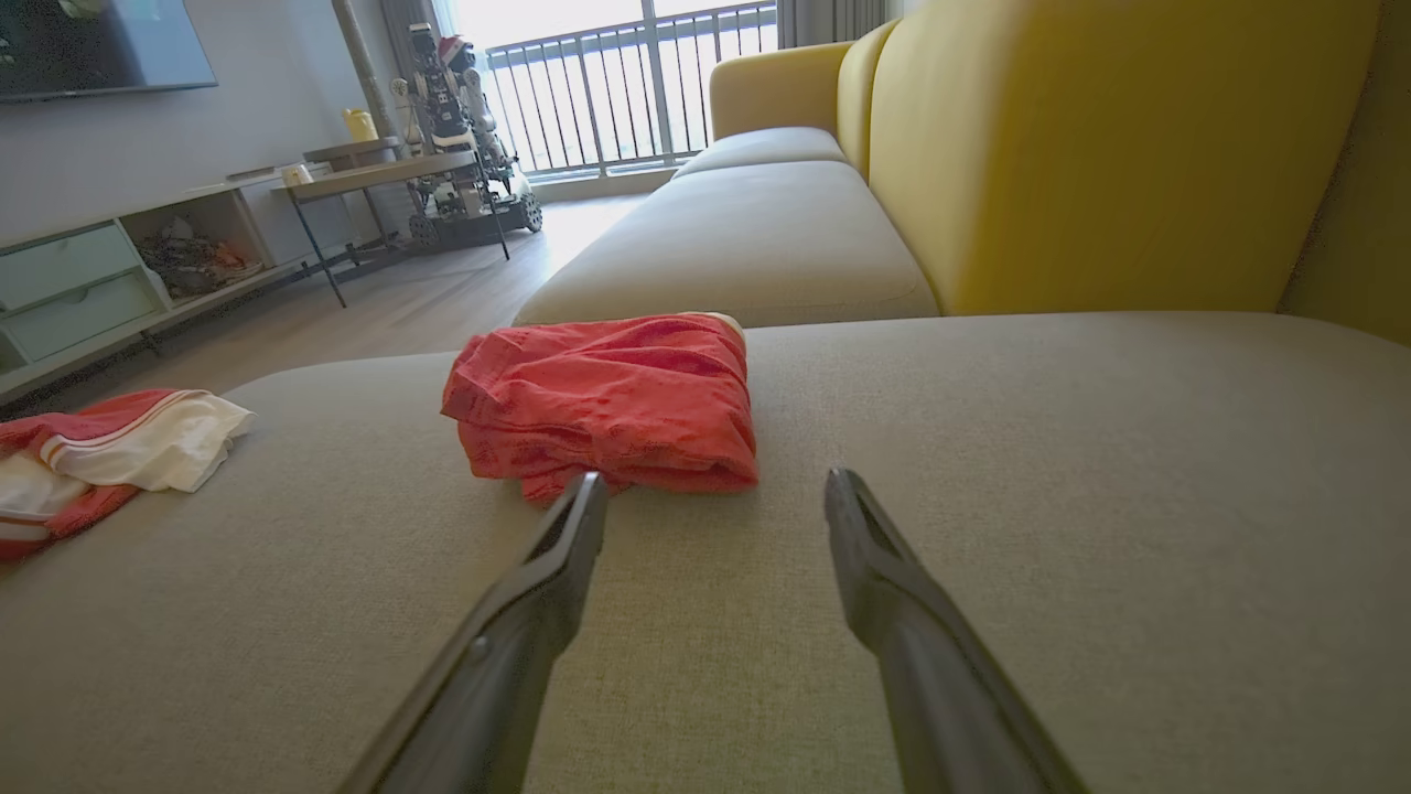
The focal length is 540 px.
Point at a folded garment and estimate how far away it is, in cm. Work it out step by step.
Pixel: (605, 403)
Endpoints: (456, 420), (749, 399)
Apparent span = √((749 - 456)² + (420 - 399)²) = 294 px
Real span ≈ 14.7 cm
Depth = focal length × real span / apparent span = 540 × 14.7 / 294 = 27.0 cm
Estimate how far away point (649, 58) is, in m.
3.555
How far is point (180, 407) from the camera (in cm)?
42.2
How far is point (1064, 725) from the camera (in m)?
0.174
